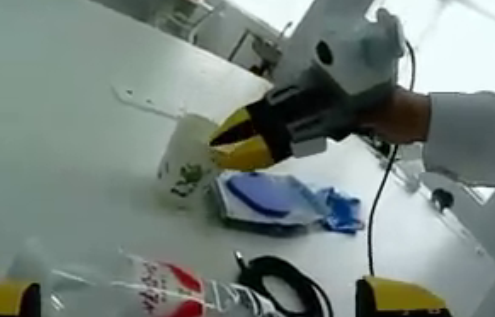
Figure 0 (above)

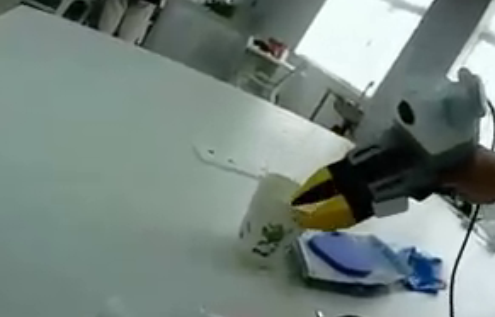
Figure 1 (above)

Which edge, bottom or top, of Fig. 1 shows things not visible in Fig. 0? top
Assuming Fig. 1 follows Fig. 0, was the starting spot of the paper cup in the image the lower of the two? no
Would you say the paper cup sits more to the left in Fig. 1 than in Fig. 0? no
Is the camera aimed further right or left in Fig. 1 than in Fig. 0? left
